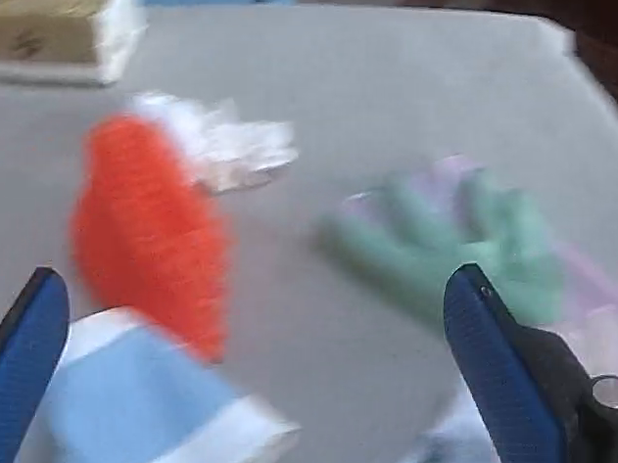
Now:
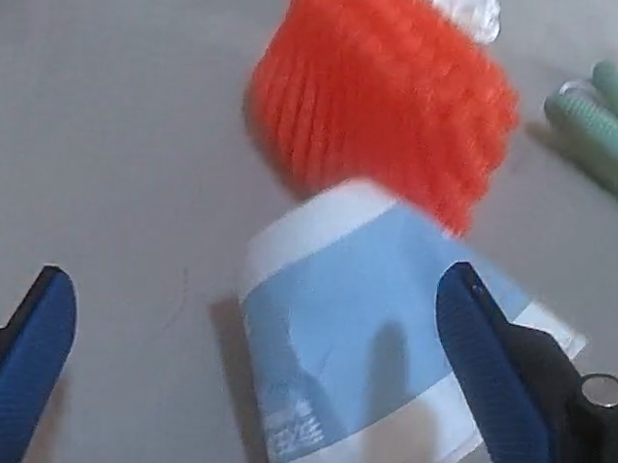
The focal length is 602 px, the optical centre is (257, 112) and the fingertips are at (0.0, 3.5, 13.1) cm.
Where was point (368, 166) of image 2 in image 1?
[128, 295]
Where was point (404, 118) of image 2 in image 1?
[138, 263]
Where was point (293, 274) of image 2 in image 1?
[63, 375]
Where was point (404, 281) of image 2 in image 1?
[138, 384]
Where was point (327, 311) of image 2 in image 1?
[84, 402]
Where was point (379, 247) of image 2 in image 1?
[119, 359]
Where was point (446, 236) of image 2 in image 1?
[176, 351]
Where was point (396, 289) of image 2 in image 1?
[133, 389]
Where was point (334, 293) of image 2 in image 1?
[88, 390]
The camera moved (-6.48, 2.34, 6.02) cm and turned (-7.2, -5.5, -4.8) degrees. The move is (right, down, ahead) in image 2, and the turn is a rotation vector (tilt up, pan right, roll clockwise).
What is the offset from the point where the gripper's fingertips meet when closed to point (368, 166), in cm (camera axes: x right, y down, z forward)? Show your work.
Same point in image 1: (128, 295)
Lens distortion: small
Without the rotation = (128, 295) rotated by (7.2, 5.5, 4.8) degrees = (179, 204)
Disparity in x = 179 - 368 = -189 px
Pixels from centre = 179 - 257 = -78 px
Depth = (focal length × move right - pixels from centre × move ahead) / disparity = (602 × (-6.48) - (-78) × 6.02) / (-189) = (-3900.96 - (-469.56)) / (-189) = -3431.4 / (-189) = 18.2 cm
Right of the camera = (x - centre x) × depth / focal length = (368 - 257) × 18.2 / 602 = 3.4 cm
Down from the camera = (y - centre y) × depth / focal length = (166 - 112) × 18.2 / 602 = 1.6 cm
Offset = (right, down, depth) - fingertips = (3.4, 1.6, 18.2) - (0.0, 3.5, 13.1) = (3.4, -1.9, 5.1) cm
Between the fingers? no
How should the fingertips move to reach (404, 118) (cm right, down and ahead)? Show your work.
Same point in image 1: (138, 263)
Lens distortion: small
Without the rotation = (138, 263) rotated by (7.2, 5.5, 4.8) degrees = (190, 175)
Disparity in x = 190 - 404 = -214 px
Pixels from centre = 190 - 257 = -67 px
Depth = (focal length × move right - pixels from centre × move ahead) / disparity = (602 × (-6.48) - (-67) × 6.02) / (-214) = (-3900.96 - (-403.34)) / (-214) = -3497.62 / (-214) = 16.3 cm
Right of the camera = (x - centre x) × depth / focal length = (404 - 257) × 16.3 / 602 = 4.0 cm
Down from the camera = (y - centre y) × depth / focal length = (118 - 112) × 16.3 / 602 = 0.2 cm
Offset = (right, down, depth) - fingertips = (4.0, 0.2, 16.3) - (0.0, 3.5, 13.1) = (4.0, -3.3, 3.2) cm
Between the fingers? no
